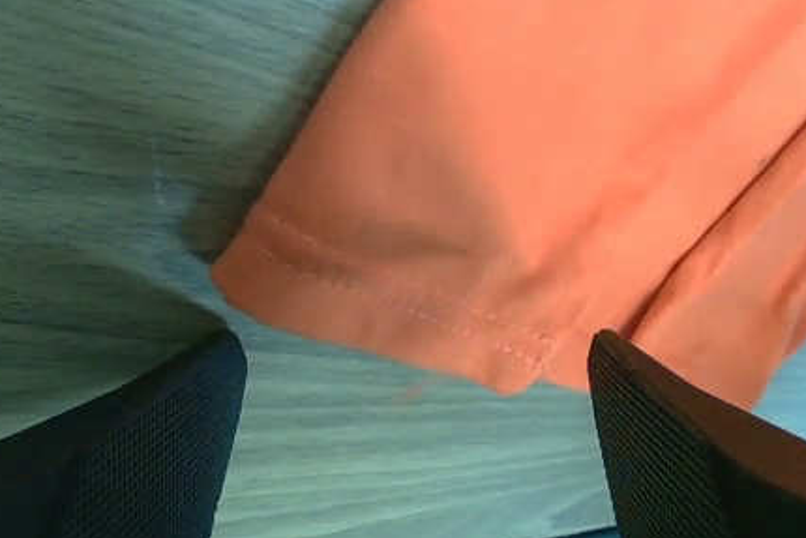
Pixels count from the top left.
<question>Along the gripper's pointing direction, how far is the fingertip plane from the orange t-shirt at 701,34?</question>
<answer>Something like 0.062m.</answer>
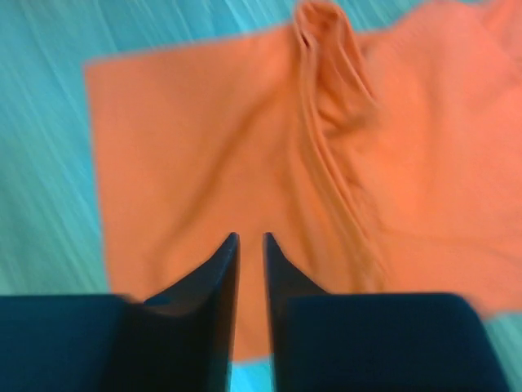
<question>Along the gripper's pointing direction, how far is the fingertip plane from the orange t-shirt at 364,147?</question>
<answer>Something like 0.091m.</answer>
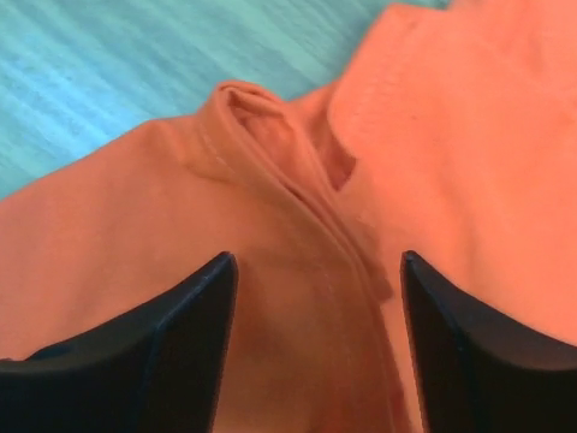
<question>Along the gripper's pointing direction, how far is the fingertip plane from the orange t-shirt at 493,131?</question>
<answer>Something like 0.051m.</answer>
